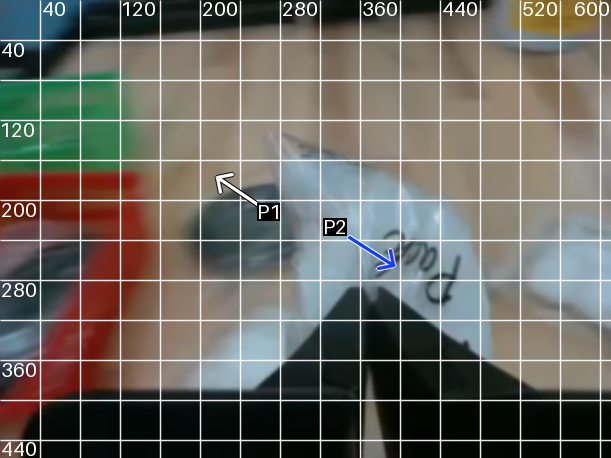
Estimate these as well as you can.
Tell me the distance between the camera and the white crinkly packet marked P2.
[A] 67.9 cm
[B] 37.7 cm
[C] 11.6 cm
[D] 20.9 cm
C

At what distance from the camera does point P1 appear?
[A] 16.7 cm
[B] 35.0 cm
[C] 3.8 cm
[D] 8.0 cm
B

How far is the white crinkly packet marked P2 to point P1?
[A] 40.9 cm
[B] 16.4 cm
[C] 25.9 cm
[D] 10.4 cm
C

